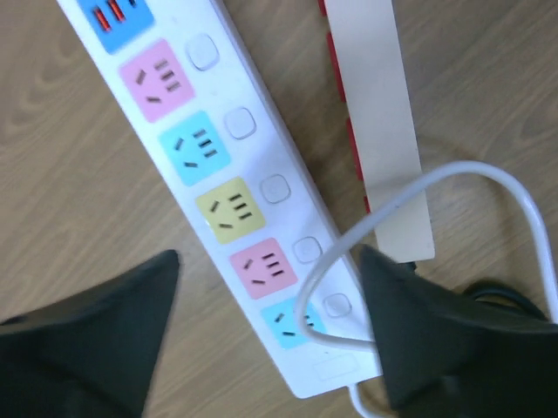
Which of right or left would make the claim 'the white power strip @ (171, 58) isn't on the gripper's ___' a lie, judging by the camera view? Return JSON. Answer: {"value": "left"}
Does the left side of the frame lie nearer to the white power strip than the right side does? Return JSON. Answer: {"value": "yes"}
